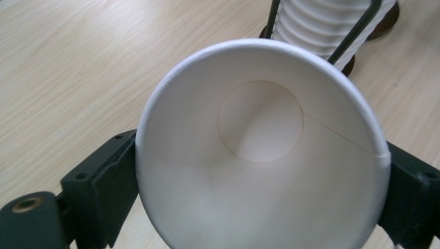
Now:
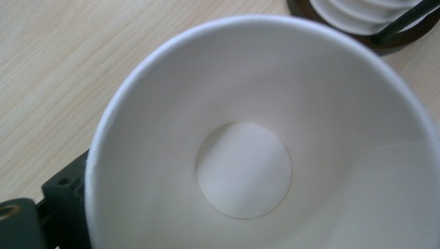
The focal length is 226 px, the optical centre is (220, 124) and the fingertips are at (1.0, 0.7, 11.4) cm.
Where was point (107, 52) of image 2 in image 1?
[136, 87]
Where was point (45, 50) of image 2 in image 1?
[93, 84]
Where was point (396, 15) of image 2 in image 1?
[329, 51]
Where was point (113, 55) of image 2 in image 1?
[140, 89]
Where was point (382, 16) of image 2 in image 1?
[320, 51]
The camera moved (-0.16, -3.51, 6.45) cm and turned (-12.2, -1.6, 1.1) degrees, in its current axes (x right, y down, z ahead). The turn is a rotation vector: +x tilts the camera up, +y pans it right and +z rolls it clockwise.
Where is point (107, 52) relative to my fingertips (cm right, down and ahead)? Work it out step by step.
Same point in image 1: (136, 87)
Lens distortion: small
Without the rotation = (136, 87) rotated by (12.2, 1.6, -1.1) degrees = (137, 37)
Disparity in x = 137 - 107 = 30 px
Pixels from centre = 137 - 220 = -83 px
Depth = (focal length * move right - pixels from centre * move ahead) / disparity = (226 * (-0.16) - (-83) * 6.45) / 30 = (-36.16 - (-535.35)) / 30 = 499.19 / 30 = 16.6 cm
Right of the camera = (x - centre x) * depth / focal length = (107 - 220) * 16.6 / 226 = -8.3 cm
Down from the camera = (y - centre y) * depth / focal length = (52 - 124) * 16.6 / 226 = -5.3 cm
From the fingertips = (right, down, depth) - fingertips = (-8.3, -5.3, 16.6) - (1.0, 0.7, 11.4) = (-9.3, -6.0, 5.2) cm
Would the fingertips close on that exact spot? no
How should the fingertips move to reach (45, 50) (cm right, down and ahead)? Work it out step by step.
Same point in image 1: (93, 84)
Lens distortion: small
Without the rotation = (93, 84) rotated by (12.2, 1.6, -1.1) degrees = (92, 35)
Disparity in x = 92 - 45 = 47 px
Pixels from centre = 92 - 220 = -128 px
Depth = (focal length * move right - pixels from centre * move ahead) / disparity = (226 * (-0.16) - (-128) * 6.45) / 47 = (-36.16 - (-825.6)) / 47 = 789.44 / 47 = 16.8 cm
Right of the camera: about -13.2 cm
Down from the camera: about -5.6 cm
From the fingertips = (right, down, depth) - fingertips = (-13.2, -5.6, 16.8) - (1.0, 0.7, 11.4) = (-14.2, -6.3, 5.4) cm
Would the fingertips close on that exact spot? no
